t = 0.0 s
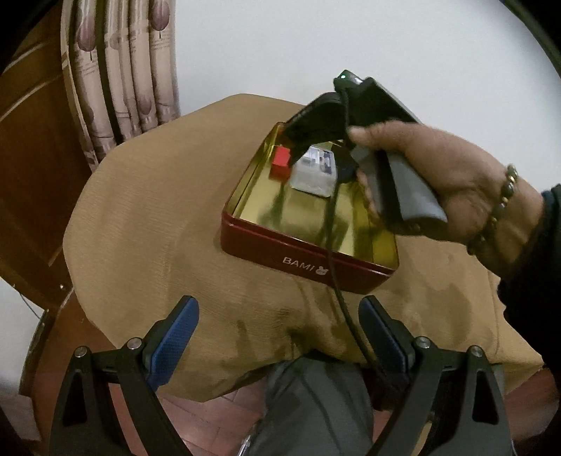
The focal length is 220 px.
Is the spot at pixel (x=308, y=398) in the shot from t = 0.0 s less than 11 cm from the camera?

No

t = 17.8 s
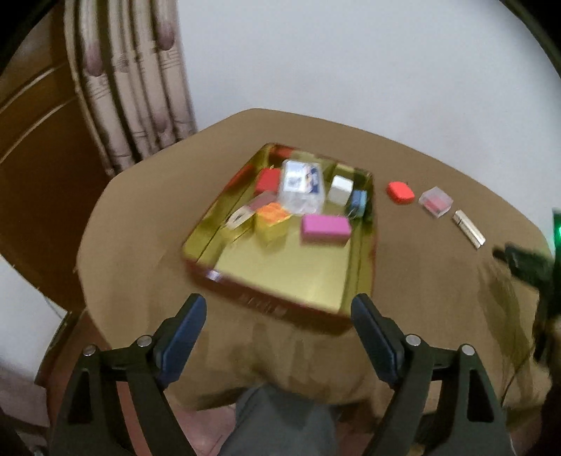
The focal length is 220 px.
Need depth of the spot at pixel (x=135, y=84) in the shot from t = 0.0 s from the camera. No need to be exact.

That's 50 cm.

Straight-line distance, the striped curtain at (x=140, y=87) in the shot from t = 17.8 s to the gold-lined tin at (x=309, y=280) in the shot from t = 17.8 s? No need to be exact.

I'd say 86 cm.

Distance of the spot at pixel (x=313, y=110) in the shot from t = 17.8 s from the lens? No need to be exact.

Approximately 60 cm.

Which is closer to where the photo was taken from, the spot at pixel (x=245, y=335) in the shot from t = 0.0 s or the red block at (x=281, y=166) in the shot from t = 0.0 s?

Closer: the spot at pixel (x=245, y=335) in the shot from t = 0.0 s

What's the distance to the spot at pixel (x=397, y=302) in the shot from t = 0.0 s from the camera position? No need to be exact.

Depth: 22 cm.

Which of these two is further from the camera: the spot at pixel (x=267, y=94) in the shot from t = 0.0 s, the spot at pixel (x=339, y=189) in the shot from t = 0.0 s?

That would be the spot at pixel (x=267, y=94) in the shot from t = 0.0 s.

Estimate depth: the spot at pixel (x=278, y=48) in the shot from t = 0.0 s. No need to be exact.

Roughly 48 cm.

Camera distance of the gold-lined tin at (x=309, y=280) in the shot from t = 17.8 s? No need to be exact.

Depth: 24 cm.

